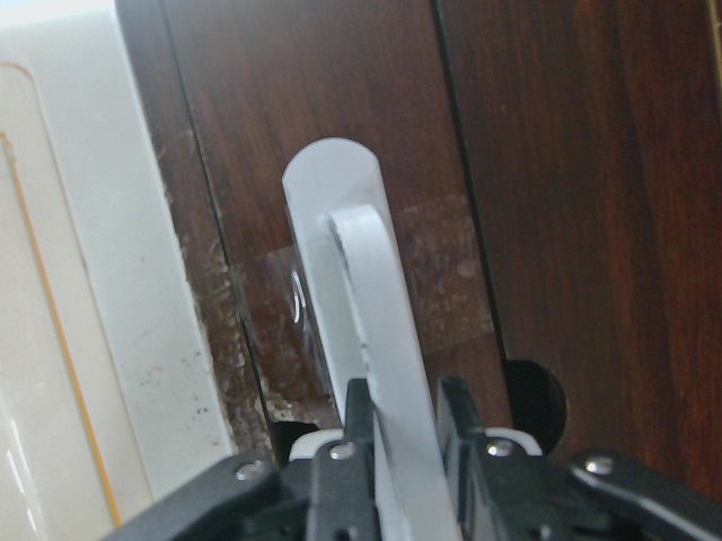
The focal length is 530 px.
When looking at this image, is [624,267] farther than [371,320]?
Yes

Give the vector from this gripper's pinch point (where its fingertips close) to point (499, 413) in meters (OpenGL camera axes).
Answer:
(0.032, -0.010, -0.018)

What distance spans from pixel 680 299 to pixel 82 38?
210 mm

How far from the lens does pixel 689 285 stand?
18.6cm

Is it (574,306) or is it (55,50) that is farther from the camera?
(574,306)

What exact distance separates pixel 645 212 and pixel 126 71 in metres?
0.171

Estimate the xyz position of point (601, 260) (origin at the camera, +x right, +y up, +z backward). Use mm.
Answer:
(79, 3, -179)

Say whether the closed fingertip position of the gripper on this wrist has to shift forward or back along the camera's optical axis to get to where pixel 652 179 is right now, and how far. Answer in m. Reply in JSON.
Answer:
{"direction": "forward", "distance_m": 0.021}

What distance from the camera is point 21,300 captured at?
0.501 ft

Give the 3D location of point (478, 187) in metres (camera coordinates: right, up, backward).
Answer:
(0.035, 0.026, -0.169)

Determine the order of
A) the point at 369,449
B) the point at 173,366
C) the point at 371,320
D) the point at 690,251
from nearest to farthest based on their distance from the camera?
the point at 369,449
the point at 371,320
the point at 173,366
the point at 690,251

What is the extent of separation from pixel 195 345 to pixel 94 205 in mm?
51

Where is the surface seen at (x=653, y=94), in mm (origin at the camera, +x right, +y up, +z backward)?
(96, 59, -177)

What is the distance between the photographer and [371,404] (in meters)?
0.134

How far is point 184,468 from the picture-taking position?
0.539ft

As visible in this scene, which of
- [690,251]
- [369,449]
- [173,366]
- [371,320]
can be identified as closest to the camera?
[369,449]

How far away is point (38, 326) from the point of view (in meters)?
0.154

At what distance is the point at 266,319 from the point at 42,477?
82mm

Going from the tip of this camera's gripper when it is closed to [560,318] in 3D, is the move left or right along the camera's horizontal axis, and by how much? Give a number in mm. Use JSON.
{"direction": "right", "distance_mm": 53}

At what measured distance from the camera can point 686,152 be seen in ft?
0.594

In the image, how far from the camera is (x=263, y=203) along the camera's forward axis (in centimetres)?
15.6

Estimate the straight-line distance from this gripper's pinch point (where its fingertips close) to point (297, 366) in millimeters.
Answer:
35

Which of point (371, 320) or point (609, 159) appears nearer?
point (371, 320)

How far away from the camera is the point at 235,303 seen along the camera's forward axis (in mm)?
157

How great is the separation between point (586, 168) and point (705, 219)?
4.9 cm

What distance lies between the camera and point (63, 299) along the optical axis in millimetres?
155

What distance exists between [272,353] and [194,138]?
6.7cm
